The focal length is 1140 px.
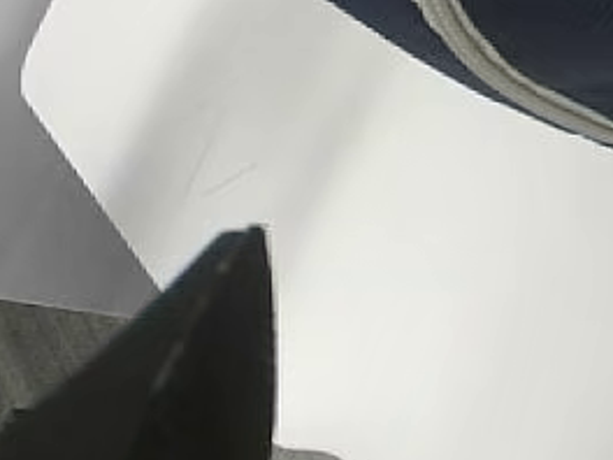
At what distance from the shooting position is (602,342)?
0.387 metres

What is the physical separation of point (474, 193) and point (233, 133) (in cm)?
18.8

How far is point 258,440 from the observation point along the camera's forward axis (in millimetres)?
119

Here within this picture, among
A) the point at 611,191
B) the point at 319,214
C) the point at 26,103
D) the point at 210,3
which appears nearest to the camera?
the point at 611,191

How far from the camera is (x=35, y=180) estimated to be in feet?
2.906

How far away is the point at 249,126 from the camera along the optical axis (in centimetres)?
59.2

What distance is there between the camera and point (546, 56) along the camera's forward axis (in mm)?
175

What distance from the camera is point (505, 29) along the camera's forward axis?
0.172 meters

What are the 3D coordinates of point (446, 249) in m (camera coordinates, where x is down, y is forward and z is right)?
(0.008, 0.457, 0.055)

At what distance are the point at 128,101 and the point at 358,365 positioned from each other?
284mm

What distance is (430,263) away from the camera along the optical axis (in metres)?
0.464

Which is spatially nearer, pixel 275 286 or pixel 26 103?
pixel 275 286

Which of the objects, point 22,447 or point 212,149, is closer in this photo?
point 22,447

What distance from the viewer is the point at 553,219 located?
0.414 m

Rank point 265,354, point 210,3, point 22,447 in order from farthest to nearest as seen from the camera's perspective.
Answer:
point 210,3 → point 265,354 → point 22,447

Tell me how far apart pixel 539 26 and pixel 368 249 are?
333mm

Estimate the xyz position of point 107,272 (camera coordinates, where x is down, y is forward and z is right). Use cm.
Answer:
(3.1, 95.1, -15.3)

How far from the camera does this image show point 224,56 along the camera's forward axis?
627mm

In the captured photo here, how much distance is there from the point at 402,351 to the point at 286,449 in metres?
0.107

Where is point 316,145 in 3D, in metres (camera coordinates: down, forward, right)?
(-0.040, 0.542, 0.004)

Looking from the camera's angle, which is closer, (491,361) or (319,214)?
(491,361)

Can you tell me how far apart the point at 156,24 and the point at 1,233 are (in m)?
0.265
